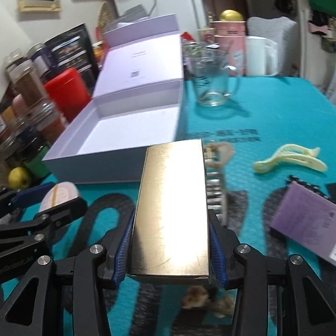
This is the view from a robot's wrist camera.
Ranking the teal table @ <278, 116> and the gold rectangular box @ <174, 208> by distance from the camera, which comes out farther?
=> the teal table
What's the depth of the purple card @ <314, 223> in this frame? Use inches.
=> 5.0 in
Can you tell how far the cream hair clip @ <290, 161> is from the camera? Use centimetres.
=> 20.6 cm
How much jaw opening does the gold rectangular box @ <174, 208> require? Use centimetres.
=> 4.3 cm
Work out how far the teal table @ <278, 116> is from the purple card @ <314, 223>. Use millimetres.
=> 227 mm
